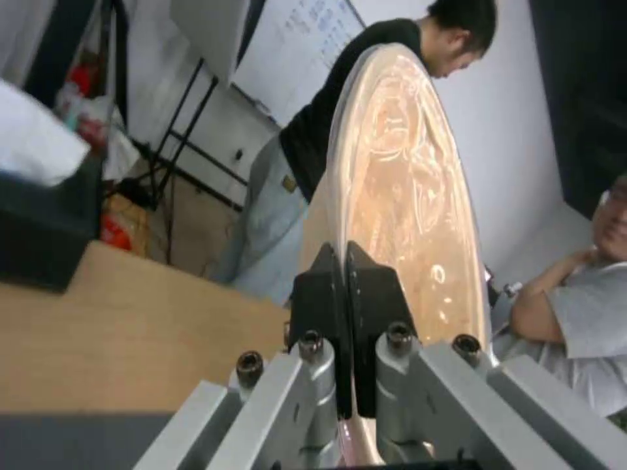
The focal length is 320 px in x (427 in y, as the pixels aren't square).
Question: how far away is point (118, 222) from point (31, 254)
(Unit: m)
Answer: Estimated: 1.469 m.

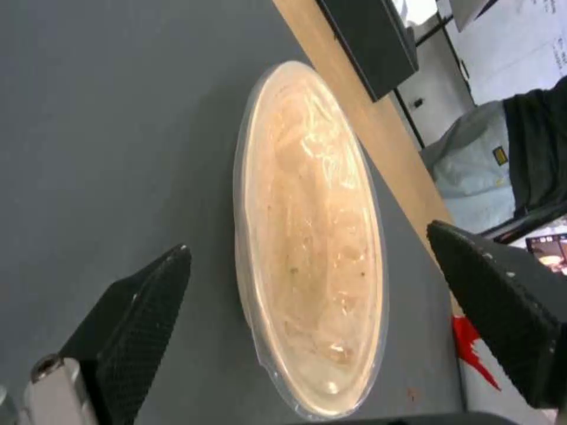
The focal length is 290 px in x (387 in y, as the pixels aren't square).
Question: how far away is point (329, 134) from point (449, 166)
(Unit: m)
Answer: Estimated: 1.130 m.

